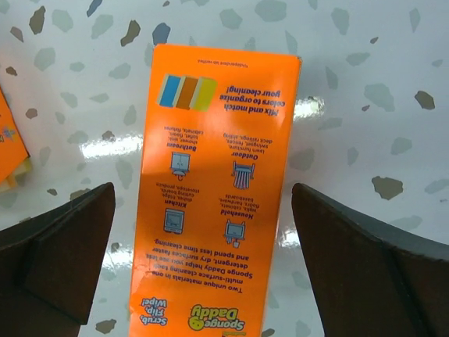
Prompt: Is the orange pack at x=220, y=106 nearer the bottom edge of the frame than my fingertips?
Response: no

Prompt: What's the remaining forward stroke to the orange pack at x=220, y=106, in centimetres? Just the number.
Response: 1.0

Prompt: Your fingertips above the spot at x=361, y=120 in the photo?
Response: no

